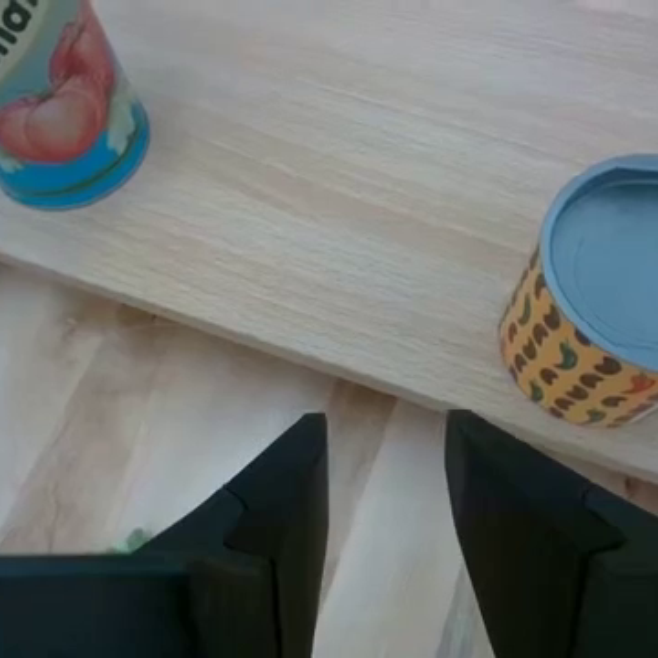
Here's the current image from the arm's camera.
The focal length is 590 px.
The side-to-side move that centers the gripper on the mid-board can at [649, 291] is 3 inches right.
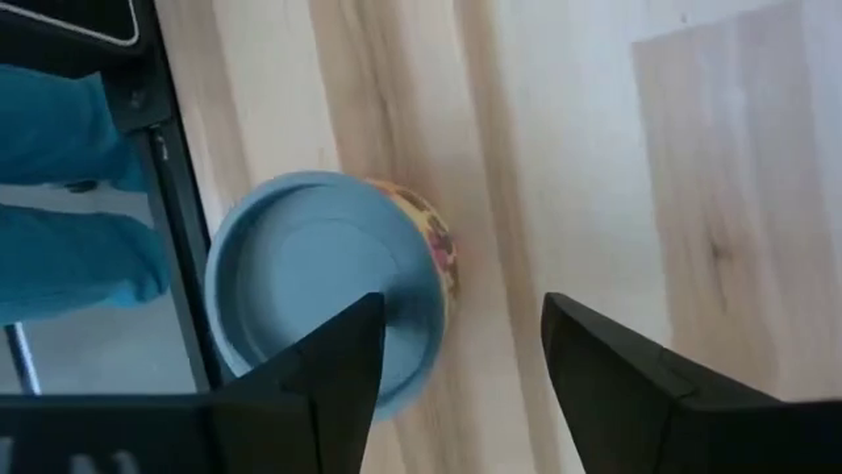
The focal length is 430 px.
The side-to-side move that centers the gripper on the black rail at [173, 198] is 4 inches left.
